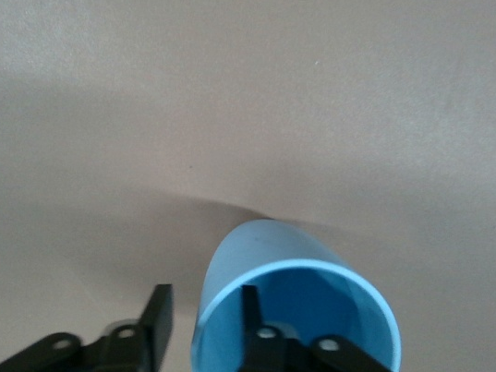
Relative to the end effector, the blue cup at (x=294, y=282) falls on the right.
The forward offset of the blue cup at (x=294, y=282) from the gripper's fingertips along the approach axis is 5.9 cm.
